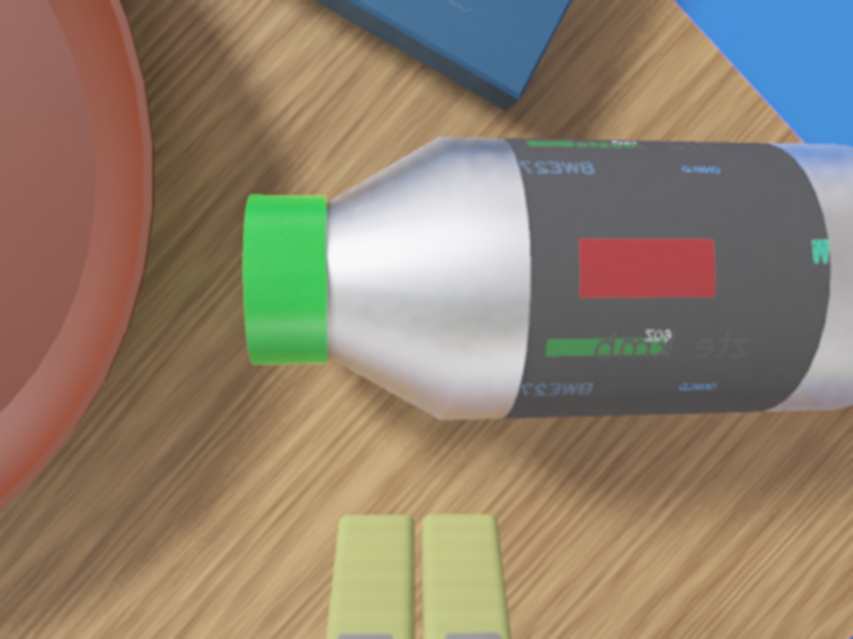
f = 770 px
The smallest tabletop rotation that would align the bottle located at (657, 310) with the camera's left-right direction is 0°.
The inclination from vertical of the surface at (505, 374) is 57°.
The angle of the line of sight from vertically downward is 10°.
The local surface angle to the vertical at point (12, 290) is 90°.
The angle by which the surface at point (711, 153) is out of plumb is 29°.
